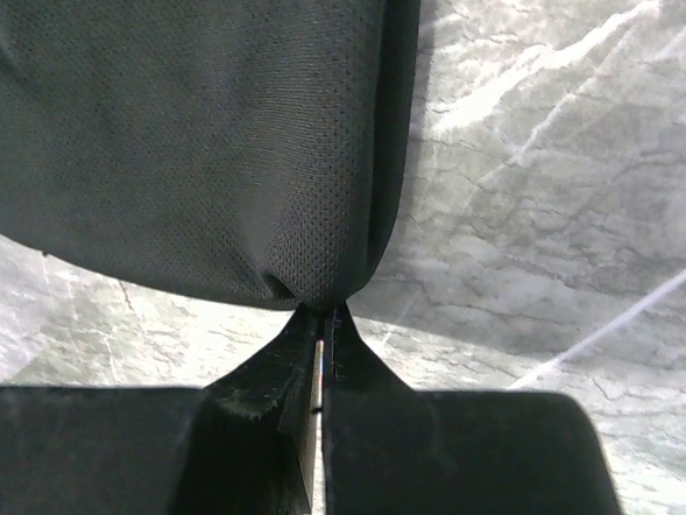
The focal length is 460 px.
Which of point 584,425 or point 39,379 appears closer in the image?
point 584,425

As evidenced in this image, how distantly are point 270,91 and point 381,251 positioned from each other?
0.051 meters

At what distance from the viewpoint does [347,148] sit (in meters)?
0.101

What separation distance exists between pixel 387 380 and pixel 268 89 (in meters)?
0.069

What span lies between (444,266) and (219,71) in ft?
0.250

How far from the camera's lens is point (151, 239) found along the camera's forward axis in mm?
149

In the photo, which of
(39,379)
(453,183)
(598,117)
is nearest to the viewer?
(598,117)

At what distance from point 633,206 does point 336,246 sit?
0.066m

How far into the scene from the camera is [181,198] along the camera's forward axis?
0.137m

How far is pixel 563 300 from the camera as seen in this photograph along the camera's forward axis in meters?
0.117

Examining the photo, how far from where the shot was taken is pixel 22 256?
9.03 inches

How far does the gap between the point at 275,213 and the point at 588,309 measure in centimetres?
8.3

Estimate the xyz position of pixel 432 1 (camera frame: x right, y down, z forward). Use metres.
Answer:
(0.017, -0.049, 0.087)

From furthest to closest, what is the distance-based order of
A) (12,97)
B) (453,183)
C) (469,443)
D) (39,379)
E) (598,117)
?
(39,379) > (12,97) > (453,183) > (598,117) > (469,443)

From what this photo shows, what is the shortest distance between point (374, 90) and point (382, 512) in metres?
0.083

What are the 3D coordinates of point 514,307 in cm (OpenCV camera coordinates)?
(4.6, 1.3, 12.5)

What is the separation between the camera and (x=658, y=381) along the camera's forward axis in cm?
12.1

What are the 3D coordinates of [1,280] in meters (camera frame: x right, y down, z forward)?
(-0.196, 0.013, 0.259)

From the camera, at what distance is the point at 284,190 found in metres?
0.113

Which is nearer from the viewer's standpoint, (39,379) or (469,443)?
(469,443)

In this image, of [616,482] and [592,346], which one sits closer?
[592,346]

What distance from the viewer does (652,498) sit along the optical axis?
15.1 centimetres

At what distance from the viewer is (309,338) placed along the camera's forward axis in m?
0.106
